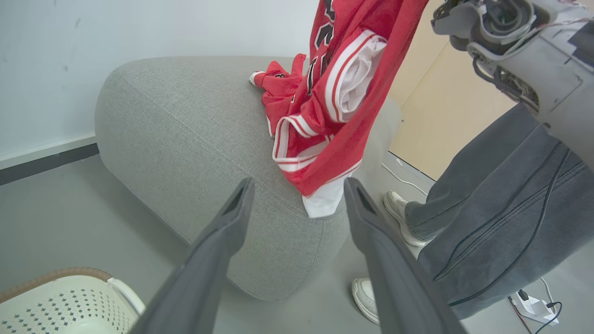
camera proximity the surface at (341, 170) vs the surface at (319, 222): The surface at (341, 170)
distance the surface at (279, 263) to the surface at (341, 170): 18.9 cm
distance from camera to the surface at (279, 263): 36.5 cm
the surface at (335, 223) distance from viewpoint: 37.4 cm
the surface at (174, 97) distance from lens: 39.4 cm
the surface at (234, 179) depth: 35.7 cm
